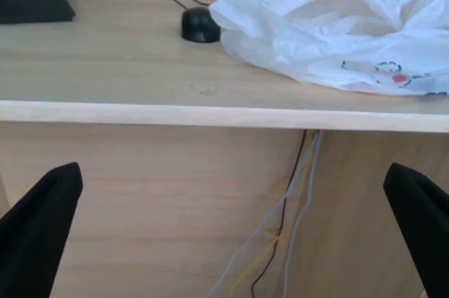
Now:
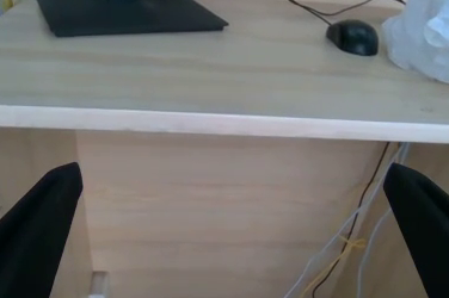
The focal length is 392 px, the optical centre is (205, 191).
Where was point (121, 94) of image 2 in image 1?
out of view
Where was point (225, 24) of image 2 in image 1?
[73, 14]
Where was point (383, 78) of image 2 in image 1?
[199, 63]
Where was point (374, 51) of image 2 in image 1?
[216, 38]
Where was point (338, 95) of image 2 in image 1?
[127, 80]
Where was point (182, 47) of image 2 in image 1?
[8, 36]
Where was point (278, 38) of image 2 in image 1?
[122, 27]
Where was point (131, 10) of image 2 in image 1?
out of view
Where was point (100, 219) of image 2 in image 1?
hidden
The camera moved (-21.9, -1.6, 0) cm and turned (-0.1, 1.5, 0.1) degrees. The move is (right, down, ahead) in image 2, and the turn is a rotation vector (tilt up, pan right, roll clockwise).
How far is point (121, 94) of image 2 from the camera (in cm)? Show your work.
Same point in image 1: out of view, so can't triangulate
Estimated depth ≈ 34.6 cm
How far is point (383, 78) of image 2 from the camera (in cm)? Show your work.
Same point in image 1: (199, 63)
Lens distortion: small
Corrected for the turn = (199, 63) rotated by (0.1, -1.5, -0.1) degrees = (188, 62)
Disparity in x = 188 − 383 = -195 px
Pixels from centre = 188 − 205 = -17 px
Depth = (focal length × move right − pixels from centre × move ahead) ÷ disparity = (392 × (-21.9) − (-17) × 0) ÷ (-195) = (-8584.8 − 0) ÷ (-195) = -8584.8 ÷ (-195) = 44.0 cm
